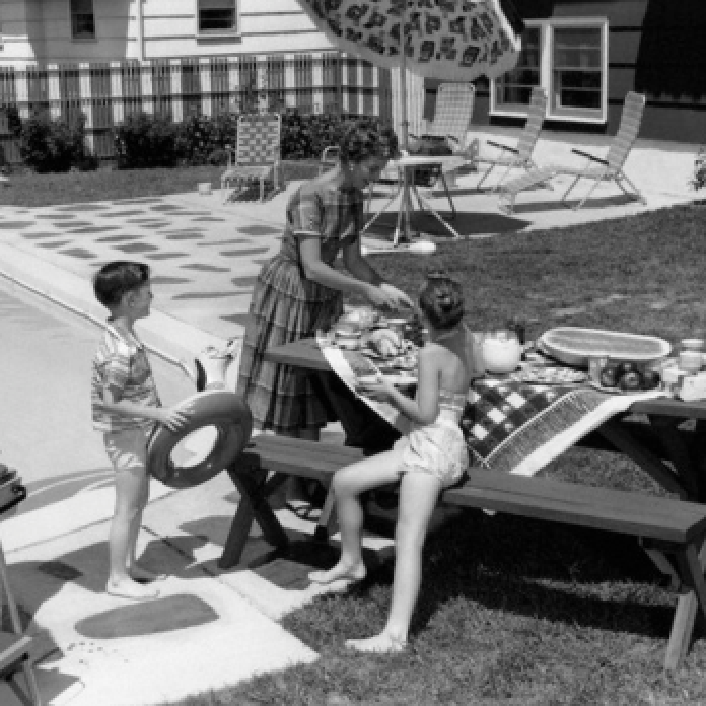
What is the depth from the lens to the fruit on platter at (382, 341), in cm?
556.6
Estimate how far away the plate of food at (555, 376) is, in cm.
522.3
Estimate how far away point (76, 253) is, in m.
13.336
